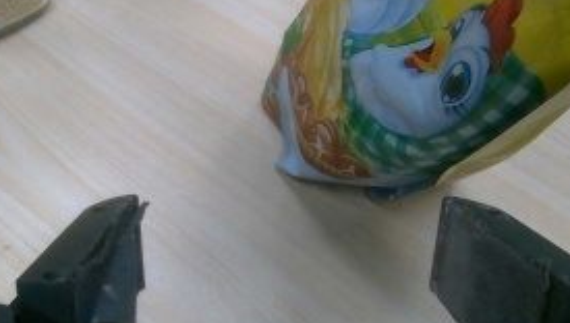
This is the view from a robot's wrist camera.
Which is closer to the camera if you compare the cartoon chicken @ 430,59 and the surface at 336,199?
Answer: cartoon chicken @ 430,59
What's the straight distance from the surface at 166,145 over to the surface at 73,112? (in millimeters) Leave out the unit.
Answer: 41
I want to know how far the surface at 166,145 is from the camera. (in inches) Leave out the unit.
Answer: 6.8
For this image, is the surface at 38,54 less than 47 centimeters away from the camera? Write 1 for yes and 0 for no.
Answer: 1
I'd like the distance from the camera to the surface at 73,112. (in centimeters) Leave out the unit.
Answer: 17.5
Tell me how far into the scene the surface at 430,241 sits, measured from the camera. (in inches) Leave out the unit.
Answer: 6.5
